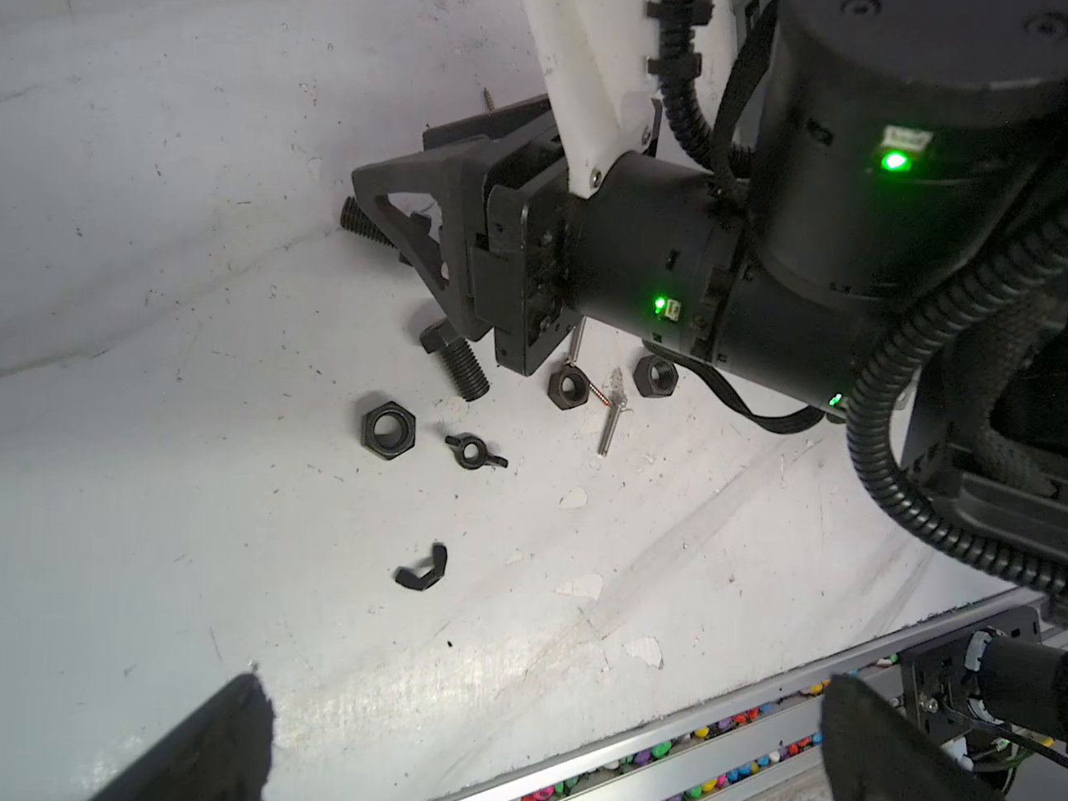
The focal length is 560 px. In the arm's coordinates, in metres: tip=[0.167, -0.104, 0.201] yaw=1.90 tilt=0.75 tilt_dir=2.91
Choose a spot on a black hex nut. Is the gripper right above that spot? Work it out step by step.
Black hex nut: at (389, 444)
Spot straight below the gripper: (368, 567)
Gap right in the image ≈ 0.007 m
Gap up in the image ≈ 0.055 m
Image right, in the arm's axes = (cos(yaw), sin(yaw)) = (cos(1.90), sin(1.90)) = (-0.323, 0.946)
Image up, in the arm's axes = (-sin(yaw), cos(yaw)) = (-0.946, -0.323)
Move = gap right × image right + gap up × image up = 0.007 × (-0.323, 0.946) + 0.055 × (-0.946, -0.323) = (-0.054, -0.011) m
New position = tip + move = (0.167, -0.104) + (-0.054, -0.011) = (0.113, -0.115) m
Length of the move = √((-0.054)² + (-0.011)²) = 0.055 m
Lined up (within 0.02 m)? 0.055 ≥ 0.02, so no
